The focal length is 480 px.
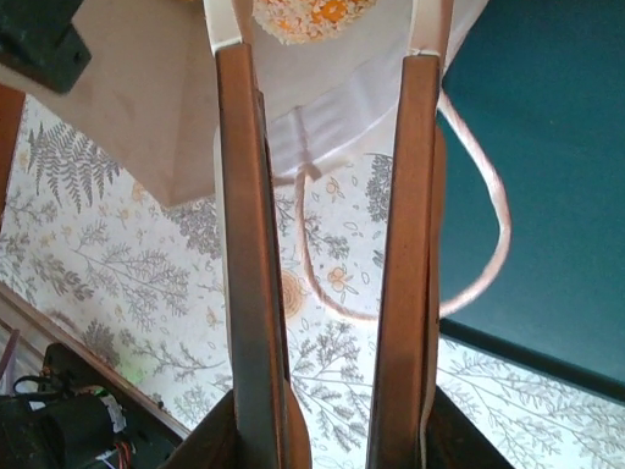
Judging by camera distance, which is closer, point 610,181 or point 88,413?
point 610,181

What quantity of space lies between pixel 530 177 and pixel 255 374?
0.251 meters

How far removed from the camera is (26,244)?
532 mm

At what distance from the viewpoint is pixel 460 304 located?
0.294 m

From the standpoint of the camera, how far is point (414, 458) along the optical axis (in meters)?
0.075

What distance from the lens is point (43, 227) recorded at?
1.695ft

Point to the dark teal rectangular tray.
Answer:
(587, 136)

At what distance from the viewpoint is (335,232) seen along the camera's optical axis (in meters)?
0.349

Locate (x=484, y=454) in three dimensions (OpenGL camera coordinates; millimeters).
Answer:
(23, -30, -63)

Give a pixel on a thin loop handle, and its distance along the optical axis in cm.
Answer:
(484, 233), 29.5 cm

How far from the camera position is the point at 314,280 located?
355 millimetres

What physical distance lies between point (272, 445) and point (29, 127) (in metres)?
0.557

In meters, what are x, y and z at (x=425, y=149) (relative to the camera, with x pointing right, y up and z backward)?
(0.020, 0.015, -0.084)

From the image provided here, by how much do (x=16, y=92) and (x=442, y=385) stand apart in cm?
55.8

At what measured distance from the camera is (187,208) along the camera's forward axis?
417 millimetres

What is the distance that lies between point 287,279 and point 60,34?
0.271 metres

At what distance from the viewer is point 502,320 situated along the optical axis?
0.957 feet

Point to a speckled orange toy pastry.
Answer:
(308, 7)

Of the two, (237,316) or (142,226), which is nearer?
(237,316)

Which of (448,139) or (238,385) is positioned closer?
(238,385)
